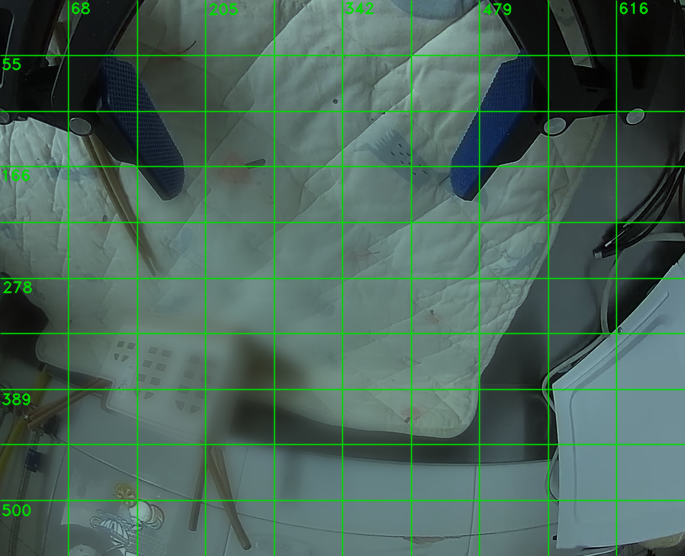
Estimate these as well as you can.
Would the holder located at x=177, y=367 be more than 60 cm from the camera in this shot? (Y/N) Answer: N.
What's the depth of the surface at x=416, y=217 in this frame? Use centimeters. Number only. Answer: 22.5
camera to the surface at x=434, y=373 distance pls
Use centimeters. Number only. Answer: 41.2
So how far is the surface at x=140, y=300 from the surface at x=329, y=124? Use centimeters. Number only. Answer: 33.3
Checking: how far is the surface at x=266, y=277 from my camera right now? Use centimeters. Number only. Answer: 29.9
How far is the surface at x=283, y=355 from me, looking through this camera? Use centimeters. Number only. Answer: 42.3
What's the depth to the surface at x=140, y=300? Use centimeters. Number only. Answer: 36.6
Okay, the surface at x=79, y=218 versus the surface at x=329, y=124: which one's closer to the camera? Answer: surface at x=329, y=124
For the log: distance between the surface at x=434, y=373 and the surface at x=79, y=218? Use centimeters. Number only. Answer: 45.8
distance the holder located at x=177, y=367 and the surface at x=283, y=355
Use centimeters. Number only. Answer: 13.9
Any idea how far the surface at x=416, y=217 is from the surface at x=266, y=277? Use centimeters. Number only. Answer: 14.8
